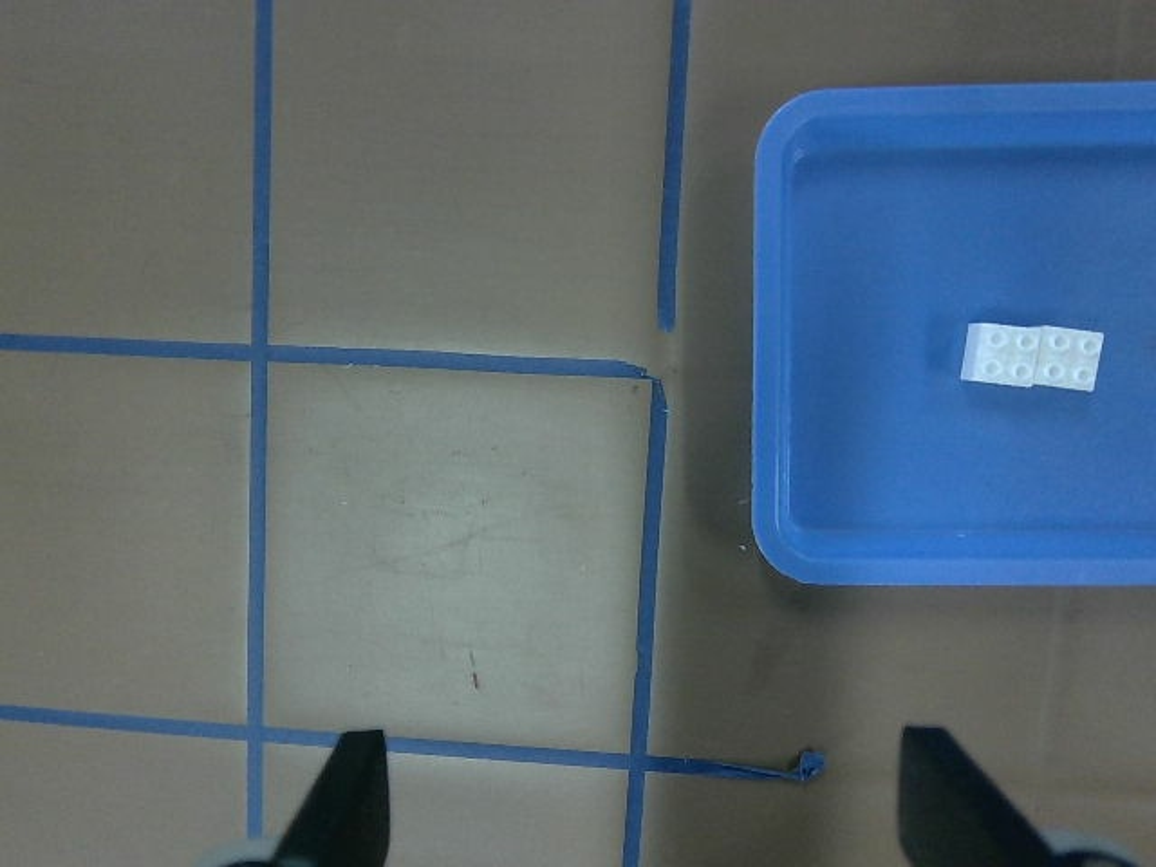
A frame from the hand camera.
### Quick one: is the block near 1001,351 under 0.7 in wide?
No

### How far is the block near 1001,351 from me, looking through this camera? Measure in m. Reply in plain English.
The block near 1001,351 lies at roughly 0.455 m from the camera.

